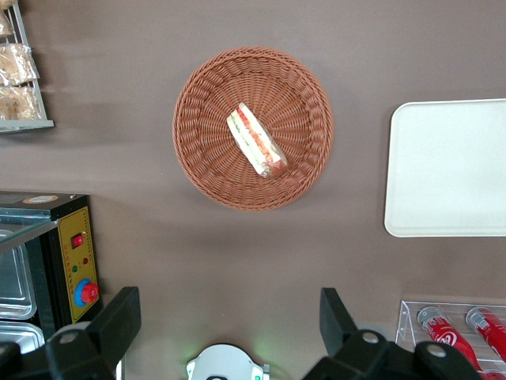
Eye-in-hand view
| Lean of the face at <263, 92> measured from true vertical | 88 degrees |
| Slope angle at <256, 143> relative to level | 40 degrees |
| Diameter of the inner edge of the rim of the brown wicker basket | 10.8 inches |
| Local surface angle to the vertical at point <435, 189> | 90 degrees |
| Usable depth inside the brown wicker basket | 1.7 inches |
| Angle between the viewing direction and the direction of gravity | 15 degrees |
